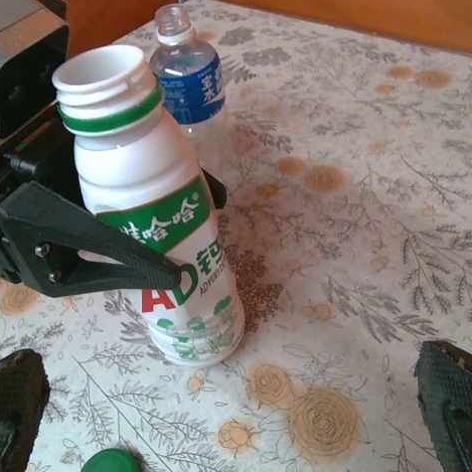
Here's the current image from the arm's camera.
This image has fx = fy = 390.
Moving straight along its axis, the tool tip reaches the level of the bottle at <143, 184> after 7.8 centimetres.
Right now, the green cap is 19.9 centimetres from the gripper tips.
To aim directly at the bottle at <143, 184>, the end effector must shift, in its own camera frame, up.
The side offset from the fingertips to the bottle at <143, 184> works out to 3.4 centimetres left.
